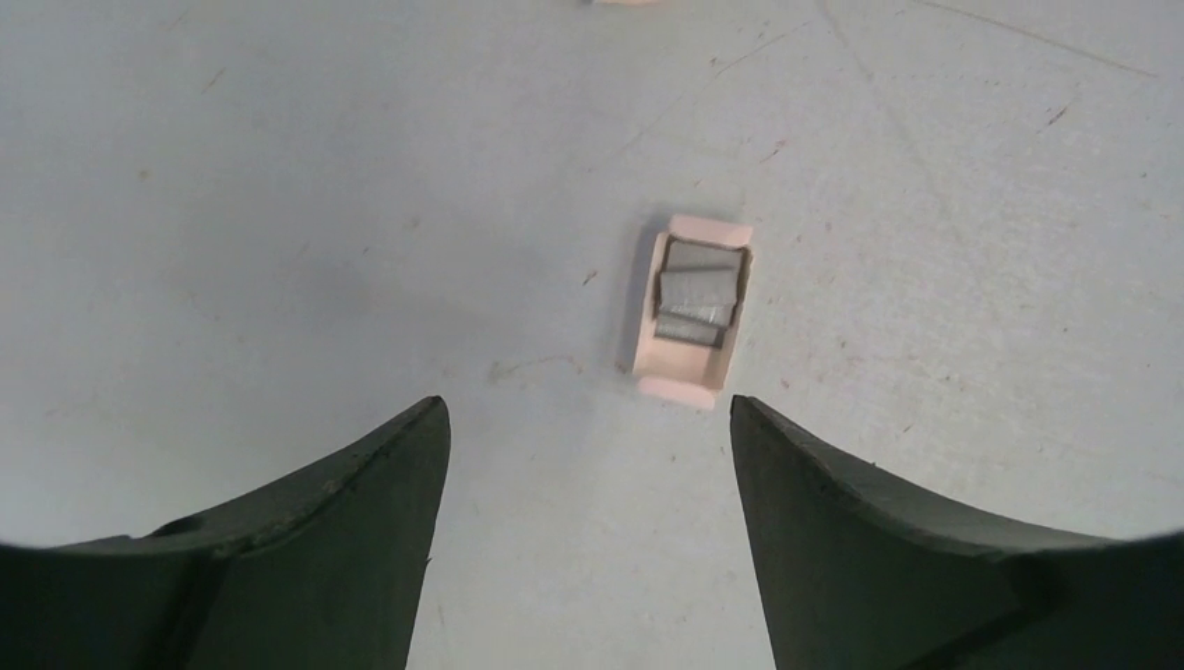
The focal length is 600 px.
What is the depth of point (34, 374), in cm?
30.7
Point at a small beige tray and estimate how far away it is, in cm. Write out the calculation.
Location: (680, 370)
Edge pixels: (675, 401), (708, 219)
Size in pixels = sqrt((708 - 675)**2 + (401 - 219)**2) = 185 px
Actual size ~ 7.0 cm
Distance from the camera = focal length * actual size / size in pixels = 600 * 7.0 / 185 = 22.7 cm
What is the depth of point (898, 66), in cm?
19.8
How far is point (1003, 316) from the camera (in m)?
0.206
